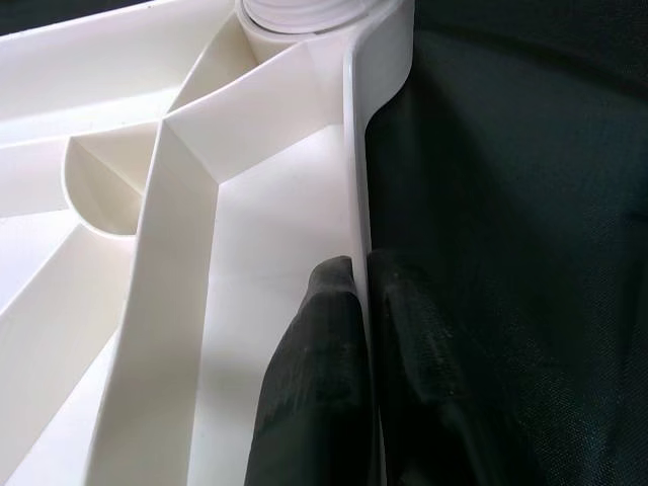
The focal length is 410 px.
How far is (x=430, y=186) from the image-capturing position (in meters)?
0.126

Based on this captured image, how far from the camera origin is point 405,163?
0.431ft

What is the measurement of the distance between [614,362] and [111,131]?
0.524 ft

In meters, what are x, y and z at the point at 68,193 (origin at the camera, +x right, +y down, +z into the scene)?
(-0.085, -0.016, 0.135)

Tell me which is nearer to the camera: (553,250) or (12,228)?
(553,250)

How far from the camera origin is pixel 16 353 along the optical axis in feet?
0.315

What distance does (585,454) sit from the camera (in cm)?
8.9

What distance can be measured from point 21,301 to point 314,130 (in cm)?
11.1

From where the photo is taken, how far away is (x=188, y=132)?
0.141 meters

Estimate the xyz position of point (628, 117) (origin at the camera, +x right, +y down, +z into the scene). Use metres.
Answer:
(0.086, -0.036, 0.118)

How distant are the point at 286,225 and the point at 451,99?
70 millimetres

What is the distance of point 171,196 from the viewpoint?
0.134 metres

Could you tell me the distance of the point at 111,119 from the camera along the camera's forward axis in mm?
194

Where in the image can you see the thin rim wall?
(354,152)

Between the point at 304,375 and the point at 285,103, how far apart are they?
90mm

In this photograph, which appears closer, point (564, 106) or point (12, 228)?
point (564, 106)

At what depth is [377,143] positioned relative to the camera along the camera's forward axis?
137 mm
